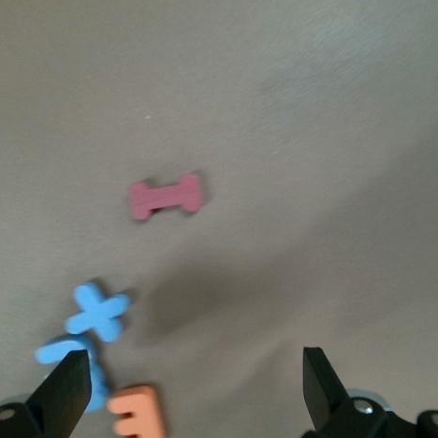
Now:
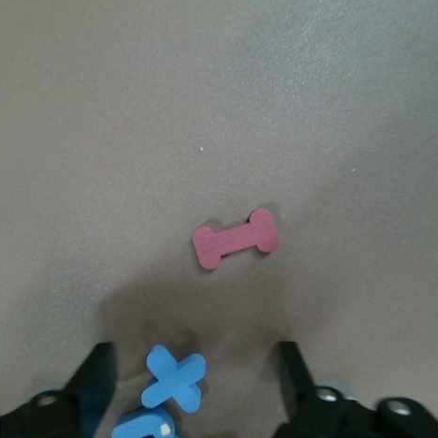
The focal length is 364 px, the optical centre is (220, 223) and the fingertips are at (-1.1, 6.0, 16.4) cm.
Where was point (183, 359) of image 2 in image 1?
[110, 295]
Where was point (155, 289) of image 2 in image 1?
[92, 232]
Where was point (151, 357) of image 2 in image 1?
[79, 289]
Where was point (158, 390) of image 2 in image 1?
[83, 320]
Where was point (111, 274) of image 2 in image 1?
[55, 215]
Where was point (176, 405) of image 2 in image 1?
[97, 334]
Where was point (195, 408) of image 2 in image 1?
[113, 339]
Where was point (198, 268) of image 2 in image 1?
[131, 218]
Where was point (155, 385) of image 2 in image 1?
[81, 315]
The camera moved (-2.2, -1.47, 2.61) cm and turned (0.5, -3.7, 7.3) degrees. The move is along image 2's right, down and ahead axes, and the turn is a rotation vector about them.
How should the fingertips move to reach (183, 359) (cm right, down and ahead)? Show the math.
In image 1: (110, 295)
Lens distortion: small
Corrected for the turn = (110, 295) rotated by (-0.5, 3.7, -7.3) degrees = (145, 309)
Parallax in y = 309 - 359 = -50 px
Pixels from centre = 309 - 223 = 86 px
Depth = (focal length · move down - pixels from centre · move ahead) / parallax = (364 · (-1.47) - 86 · 2.61) / (-50) = (-535.08 - 224.46) / (-50) = -759.54 / (-50) = 15.2 cm
Right of the camera = (x - centre x) · depth / focal length = (183 - 220) · 15.2 / 364 = -1.5 cm
Down from the camera = (y - centre y) · depth / focal length = (359 - 223) · 15.2 / 364 = 5.7 cm
From the fingertips = (right, down, depth) - fingertips = (-1.5, 5.7, 15.2) - (-1.1, 6.0, 16.4) = (-0.4, -0.3, -1.2) cm
Would the fingertips close on that exact spot? yes
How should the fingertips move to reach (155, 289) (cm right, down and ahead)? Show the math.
In image 1: (92, 232)
Lens distortion: small
Corrected for the turn = (92, 232) rotated by (-0.5, 3.7, -7.3) degrees = (120, 249)
Parallax in y = 249 - 289 = -40 px
Pixels from centre = 249 - 223 = 26 px
Depth = (focal length · move down - pixels from centre · move ahead) / parallax = (364 · (-1.47) - 26 · 2.61) / (-40) = (-535.08 - 67.86) / (-40) = -602.94 / (-40) = 15.1 cm
Right of the camera = (x - centre x) · depth / focal length = (155 - 220) · 15.1 / 364 = -2.7 cm
Down from the camera = (y - centre y) · depth / focal length = (289 - 223) · 15.1 / 364 = 2.7 cm
From the fingertips = (right, down, depth) - fingertips = (-2.7, 2.7, 15.1) - (-1.1, 6.0, 16.4) = (-1.6, -3.3, -1.3) cm
Would the fingertips close on that exact spot? no
